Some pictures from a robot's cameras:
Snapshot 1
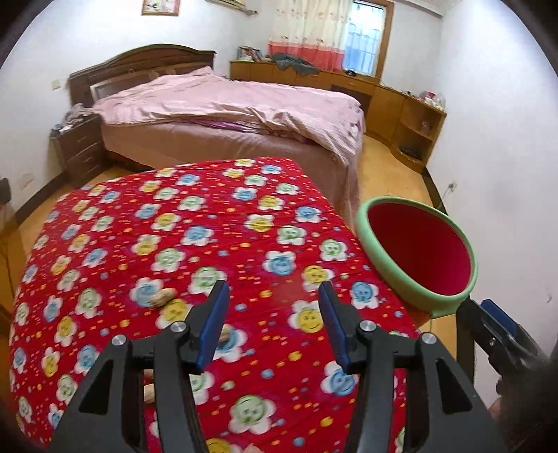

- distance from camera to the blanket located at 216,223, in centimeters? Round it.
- It's roughly 30 centimeters from the lens.
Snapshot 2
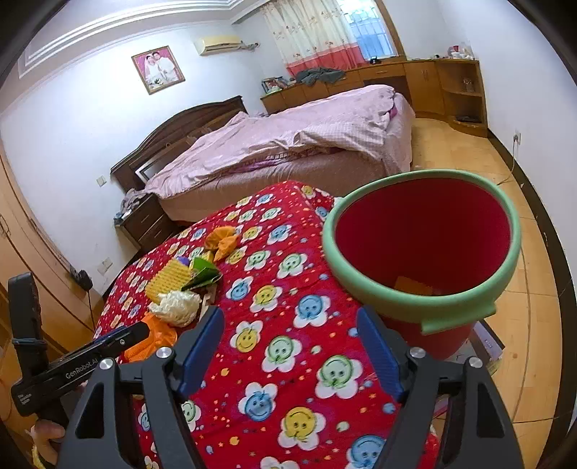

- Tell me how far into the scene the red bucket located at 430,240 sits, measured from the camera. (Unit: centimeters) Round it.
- That's 33 centimeters.
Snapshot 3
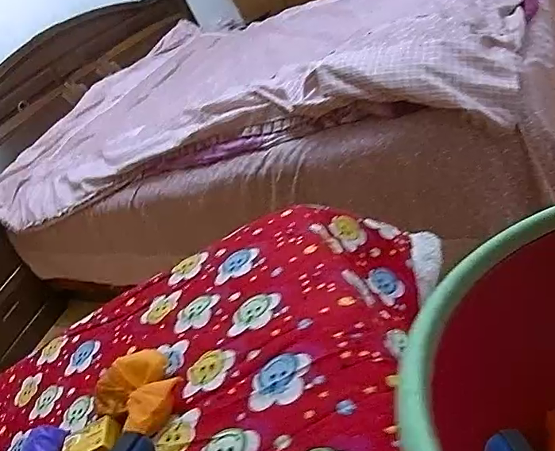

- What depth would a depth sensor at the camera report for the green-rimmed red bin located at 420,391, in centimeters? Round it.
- The depth is 19 centimeters.
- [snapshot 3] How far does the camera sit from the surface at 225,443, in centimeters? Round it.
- Its depth is about 24 centimeters.
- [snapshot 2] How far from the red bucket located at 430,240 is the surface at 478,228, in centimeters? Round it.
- About 10 centimeters apart.
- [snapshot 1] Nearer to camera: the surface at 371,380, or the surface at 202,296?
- The surface at 371,380 is in front.
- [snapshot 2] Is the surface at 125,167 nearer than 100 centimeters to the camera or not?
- No
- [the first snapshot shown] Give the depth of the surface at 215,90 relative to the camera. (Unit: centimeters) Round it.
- 147 centimeters from the camera.
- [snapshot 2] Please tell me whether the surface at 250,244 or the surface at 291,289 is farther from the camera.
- My answer is the surface at 250,244.
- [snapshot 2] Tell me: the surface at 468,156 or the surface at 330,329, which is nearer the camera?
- It looks like the surface at 330,329 is nearer.
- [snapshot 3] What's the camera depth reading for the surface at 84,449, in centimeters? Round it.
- Roughly 27 centimeters.
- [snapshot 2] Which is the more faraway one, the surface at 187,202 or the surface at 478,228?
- That would be the surface at 187,202.
